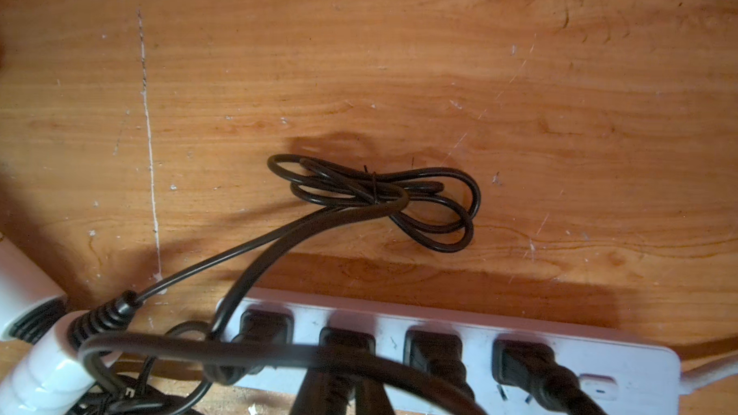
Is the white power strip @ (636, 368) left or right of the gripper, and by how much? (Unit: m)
right: 0.14m
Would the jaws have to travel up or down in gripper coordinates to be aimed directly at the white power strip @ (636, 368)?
down
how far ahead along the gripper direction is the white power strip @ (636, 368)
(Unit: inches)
around 1in
